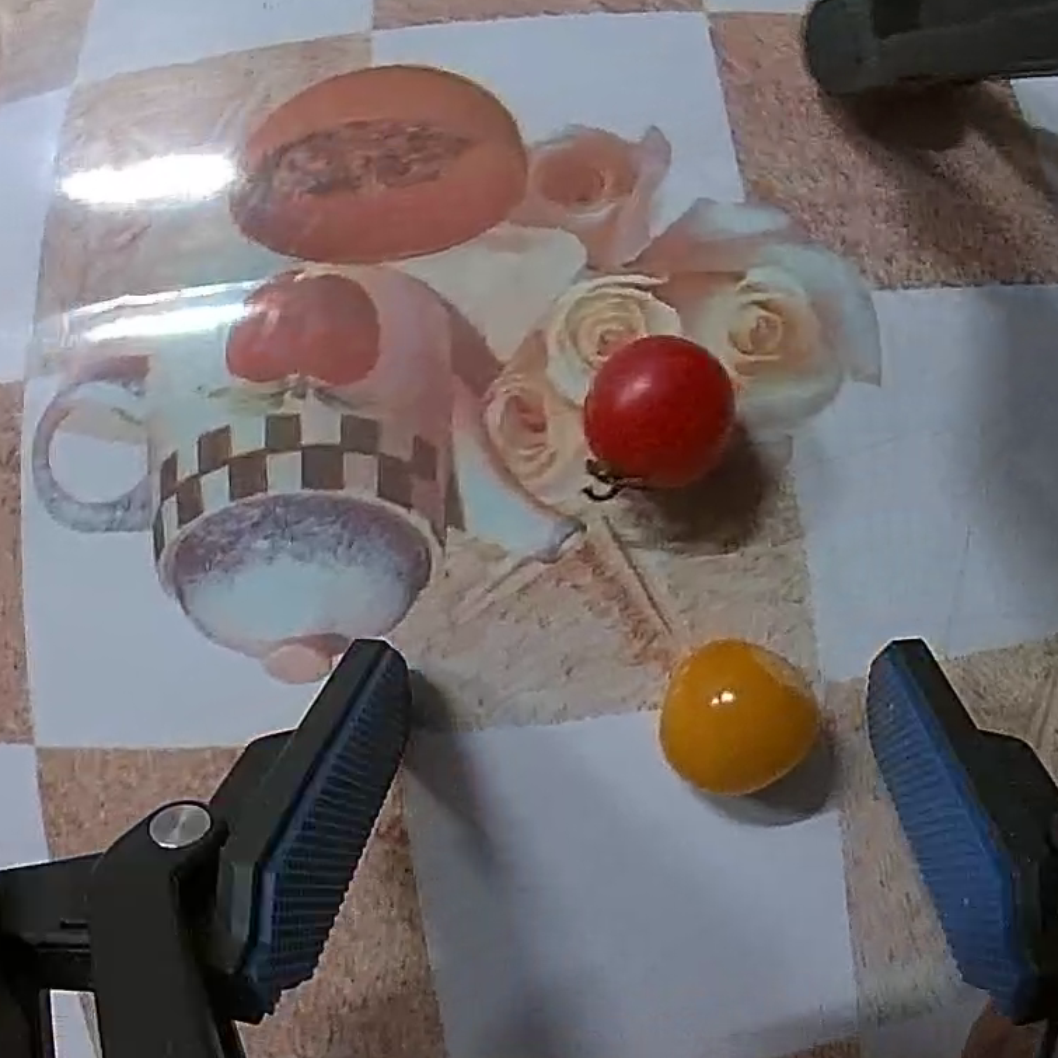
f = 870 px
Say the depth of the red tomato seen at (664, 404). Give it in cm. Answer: 11.9 cm.
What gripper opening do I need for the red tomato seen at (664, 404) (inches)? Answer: 0.8 in.
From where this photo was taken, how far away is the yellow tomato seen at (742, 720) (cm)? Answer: 11.0 cm.
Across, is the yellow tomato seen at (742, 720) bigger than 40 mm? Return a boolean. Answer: False
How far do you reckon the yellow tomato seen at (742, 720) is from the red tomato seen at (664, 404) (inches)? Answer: 1.7 in.
